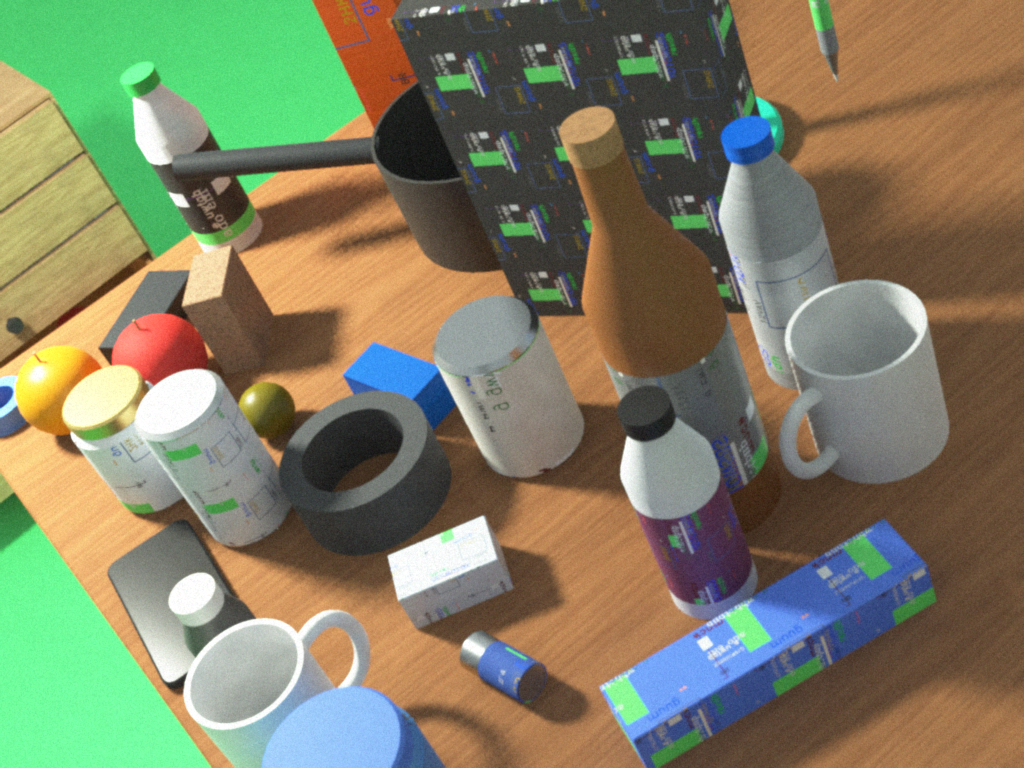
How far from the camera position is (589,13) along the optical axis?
972mm

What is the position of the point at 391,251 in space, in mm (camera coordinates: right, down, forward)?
(-101, -111, 1319)

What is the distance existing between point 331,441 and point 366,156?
266mm

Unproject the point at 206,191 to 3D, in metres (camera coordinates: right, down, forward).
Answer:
(-0.261, -0.164, 1.349)

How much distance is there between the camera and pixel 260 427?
117.6 cm

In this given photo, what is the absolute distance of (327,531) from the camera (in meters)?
1.073

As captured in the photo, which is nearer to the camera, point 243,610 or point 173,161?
point 243,610

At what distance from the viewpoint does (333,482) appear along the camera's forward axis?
113.8 centimetres

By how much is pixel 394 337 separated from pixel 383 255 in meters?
0.108

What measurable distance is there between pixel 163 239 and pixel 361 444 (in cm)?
203.3

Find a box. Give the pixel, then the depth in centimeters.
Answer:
(769, 643), 88.2 centimeters

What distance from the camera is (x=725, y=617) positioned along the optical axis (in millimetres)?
904

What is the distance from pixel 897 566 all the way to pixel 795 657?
7.7cm

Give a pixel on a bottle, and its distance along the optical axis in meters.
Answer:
(184,133), 1.314 meters

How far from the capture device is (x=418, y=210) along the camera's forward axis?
4.047 ft

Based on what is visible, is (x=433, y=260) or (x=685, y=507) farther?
(x=433, y=260)

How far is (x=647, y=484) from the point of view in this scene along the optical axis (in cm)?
87.6

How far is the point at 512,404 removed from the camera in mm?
1030

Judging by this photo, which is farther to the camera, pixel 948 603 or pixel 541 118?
pixel 541 118
